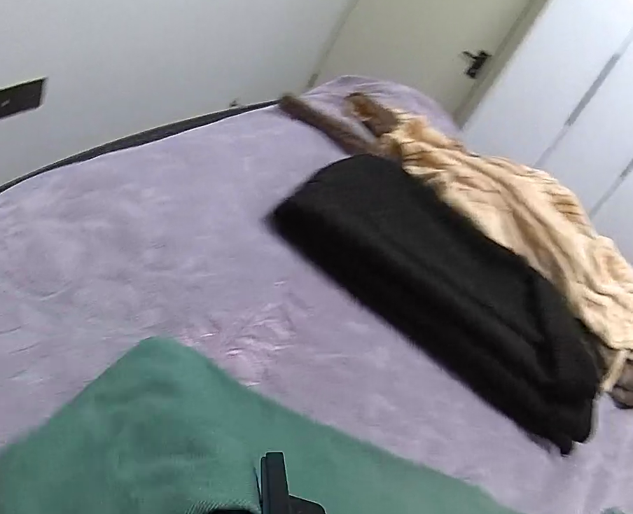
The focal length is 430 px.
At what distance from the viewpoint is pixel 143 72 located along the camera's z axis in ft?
4.205

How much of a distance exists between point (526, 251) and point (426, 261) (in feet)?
1.071

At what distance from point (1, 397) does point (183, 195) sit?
0.233m

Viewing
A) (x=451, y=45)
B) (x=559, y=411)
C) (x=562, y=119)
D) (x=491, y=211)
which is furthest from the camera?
(x=451, y=45)

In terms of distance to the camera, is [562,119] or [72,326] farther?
[562,119]

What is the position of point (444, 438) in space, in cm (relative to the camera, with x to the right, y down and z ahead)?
(11.0, 14.4, 32.5)

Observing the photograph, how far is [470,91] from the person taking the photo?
2358 mm

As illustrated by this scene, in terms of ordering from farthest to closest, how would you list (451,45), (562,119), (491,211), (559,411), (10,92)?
(451,45) > (562,119) > (10,92) > (491,211) > (559,411)

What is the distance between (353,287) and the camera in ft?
1.348

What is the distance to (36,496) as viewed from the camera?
0.406ft

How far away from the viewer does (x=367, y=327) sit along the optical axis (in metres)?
0.382

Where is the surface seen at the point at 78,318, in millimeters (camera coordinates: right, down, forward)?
(-146, 33, 238)

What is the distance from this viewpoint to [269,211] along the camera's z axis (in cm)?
42.4

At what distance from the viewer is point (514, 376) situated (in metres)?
0.406

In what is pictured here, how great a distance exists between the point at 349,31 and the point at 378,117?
2107mm

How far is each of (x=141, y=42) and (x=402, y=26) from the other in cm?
177.9

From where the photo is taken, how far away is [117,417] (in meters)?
0.154

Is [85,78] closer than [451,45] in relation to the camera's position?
Yes

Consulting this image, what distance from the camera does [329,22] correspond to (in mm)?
2313

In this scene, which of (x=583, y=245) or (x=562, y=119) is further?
(x=562, y=119)

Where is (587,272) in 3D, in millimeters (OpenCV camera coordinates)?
(478, 0, 656)

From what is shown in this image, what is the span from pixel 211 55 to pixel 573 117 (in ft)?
5.549

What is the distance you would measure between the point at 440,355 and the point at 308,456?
211mm
